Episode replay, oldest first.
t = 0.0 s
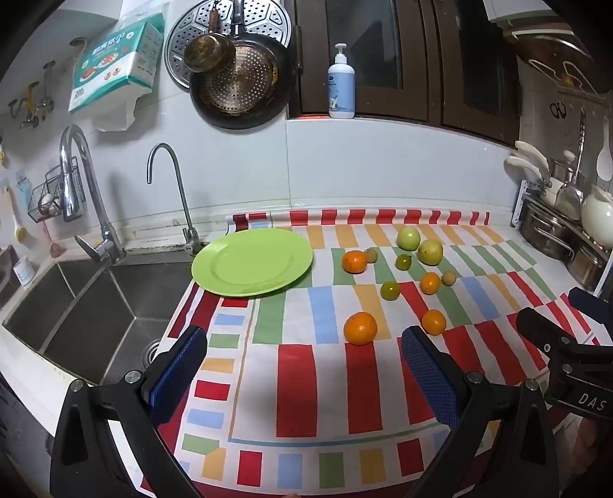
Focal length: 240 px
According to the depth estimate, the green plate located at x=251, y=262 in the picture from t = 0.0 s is 42.3cm from the camera.
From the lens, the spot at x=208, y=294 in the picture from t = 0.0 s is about 35.9cm away.
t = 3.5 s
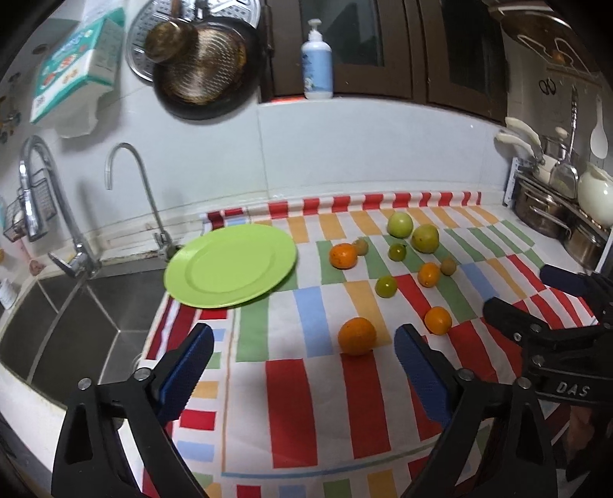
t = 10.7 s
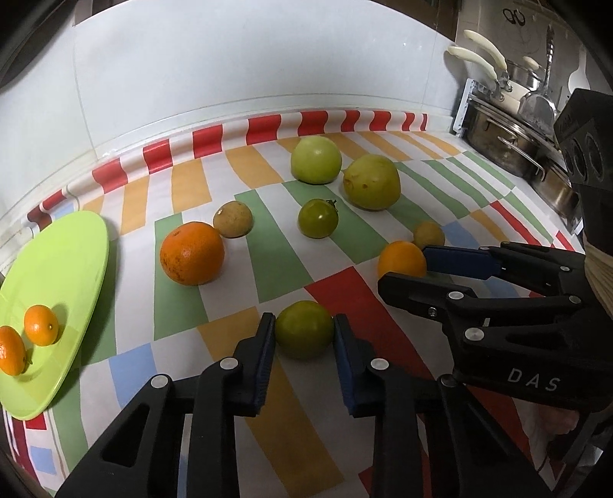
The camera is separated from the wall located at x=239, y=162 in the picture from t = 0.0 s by 49.0cm.
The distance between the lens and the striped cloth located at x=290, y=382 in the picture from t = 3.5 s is 21.4cm.
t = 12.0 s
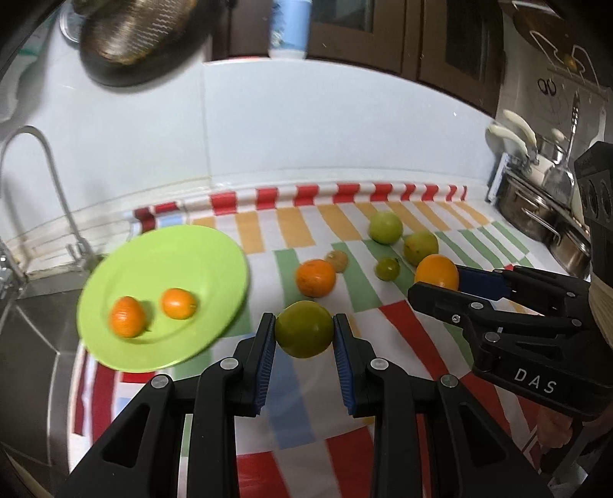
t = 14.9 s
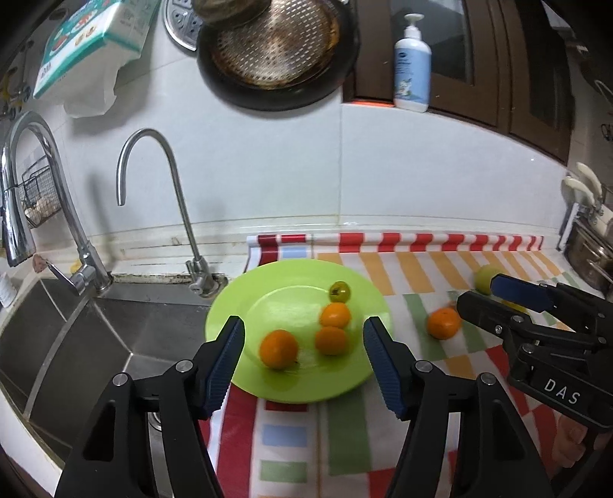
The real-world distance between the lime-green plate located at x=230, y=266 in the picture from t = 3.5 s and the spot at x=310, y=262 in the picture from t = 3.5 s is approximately 13.2cm.
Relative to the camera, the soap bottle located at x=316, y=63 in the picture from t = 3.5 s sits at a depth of 34.1cm.
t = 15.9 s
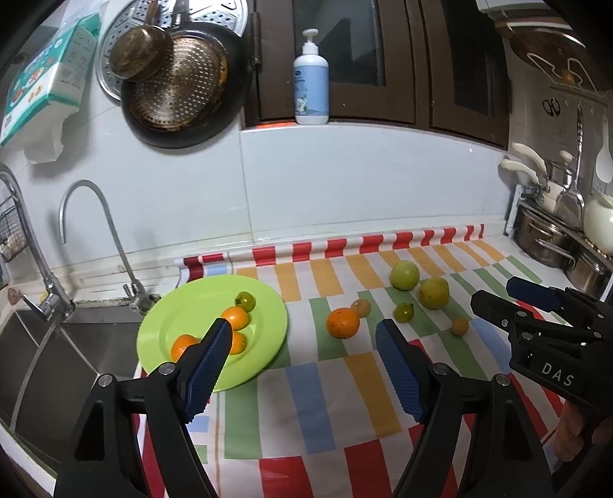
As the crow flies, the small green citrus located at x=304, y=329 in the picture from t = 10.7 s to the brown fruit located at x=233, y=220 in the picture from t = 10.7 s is 9.4cm.
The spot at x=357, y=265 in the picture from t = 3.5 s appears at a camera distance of 35.9cm.
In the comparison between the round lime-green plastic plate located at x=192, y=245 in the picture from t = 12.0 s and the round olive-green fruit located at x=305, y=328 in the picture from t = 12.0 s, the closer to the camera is the round olive-green fruit.
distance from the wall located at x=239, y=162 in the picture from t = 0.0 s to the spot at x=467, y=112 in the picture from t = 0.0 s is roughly 64.7cm
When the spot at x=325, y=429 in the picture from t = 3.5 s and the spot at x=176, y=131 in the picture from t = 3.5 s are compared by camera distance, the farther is the spot at x=176, y=131 in the picture from t = 3.5 s.
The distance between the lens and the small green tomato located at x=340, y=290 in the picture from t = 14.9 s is 28.9cm.
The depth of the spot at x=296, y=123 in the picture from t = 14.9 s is 30.3cm.
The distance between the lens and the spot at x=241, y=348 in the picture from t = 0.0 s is 27.0cm.
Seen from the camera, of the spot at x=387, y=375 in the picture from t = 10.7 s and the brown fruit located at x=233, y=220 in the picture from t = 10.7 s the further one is the brown fruit located at x=233, y=220 in the picture from t = 10.7 s.
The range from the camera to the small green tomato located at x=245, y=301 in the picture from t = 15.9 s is 32.1cm.
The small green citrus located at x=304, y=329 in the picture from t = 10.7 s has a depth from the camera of 10.6cm.
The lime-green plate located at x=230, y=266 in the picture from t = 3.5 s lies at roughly 37.3cm from the camera.
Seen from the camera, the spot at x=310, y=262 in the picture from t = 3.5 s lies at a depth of 37.1cm.
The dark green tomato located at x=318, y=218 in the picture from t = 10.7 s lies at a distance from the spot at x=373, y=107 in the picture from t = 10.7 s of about 31.0cm.
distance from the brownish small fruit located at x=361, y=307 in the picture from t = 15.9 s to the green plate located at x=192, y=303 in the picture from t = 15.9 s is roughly 26.1cm
